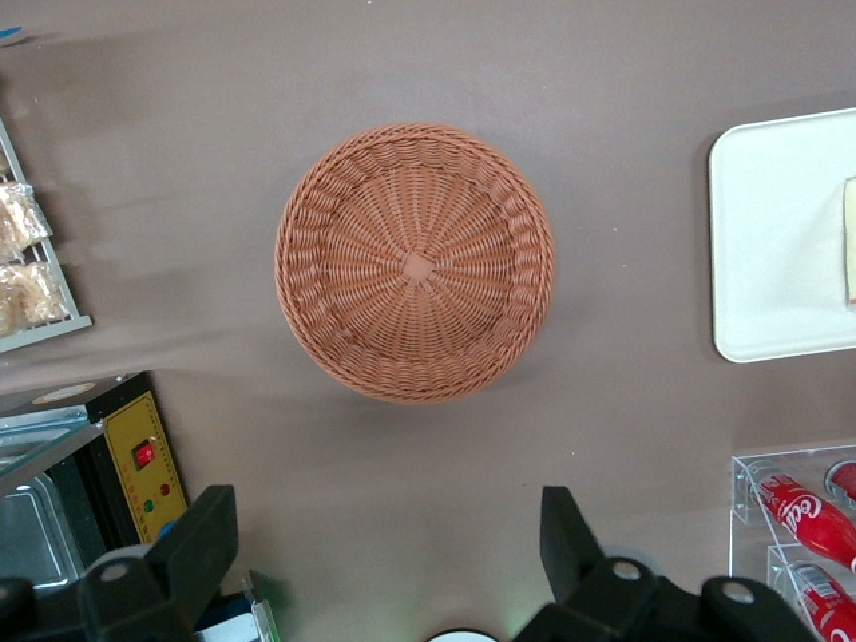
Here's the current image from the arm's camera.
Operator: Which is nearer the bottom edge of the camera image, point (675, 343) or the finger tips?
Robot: the finger tips
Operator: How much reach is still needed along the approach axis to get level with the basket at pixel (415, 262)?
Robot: 17.0 in
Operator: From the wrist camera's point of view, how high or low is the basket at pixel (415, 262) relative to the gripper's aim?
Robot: 2.1 in up
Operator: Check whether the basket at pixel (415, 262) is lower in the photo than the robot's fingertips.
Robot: no
